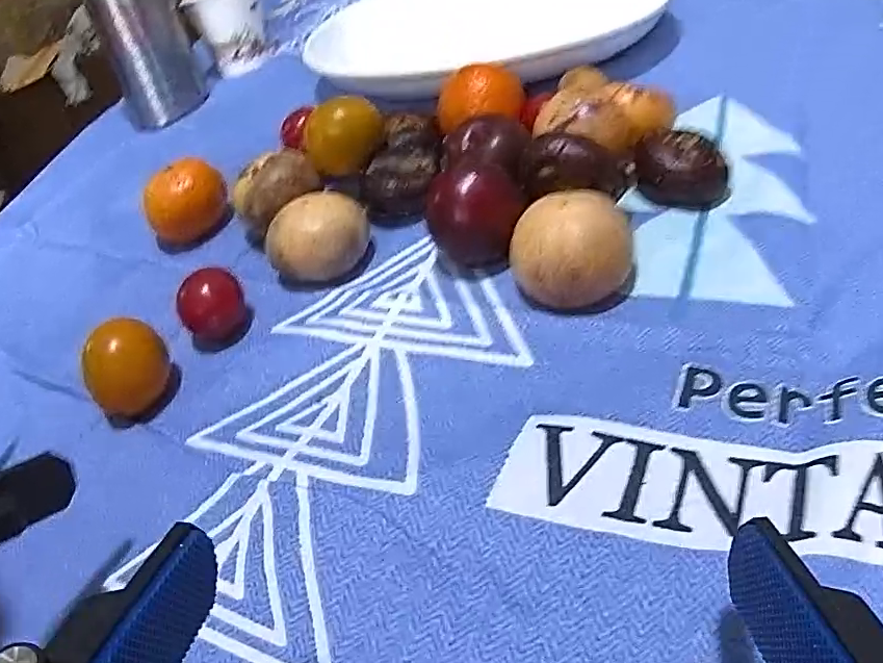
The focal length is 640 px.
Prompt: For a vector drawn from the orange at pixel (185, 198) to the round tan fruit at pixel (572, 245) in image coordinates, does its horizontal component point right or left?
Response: Right.

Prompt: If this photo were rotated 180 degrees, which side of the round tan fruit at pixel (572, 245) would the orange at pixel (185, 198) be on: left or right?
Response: Right.

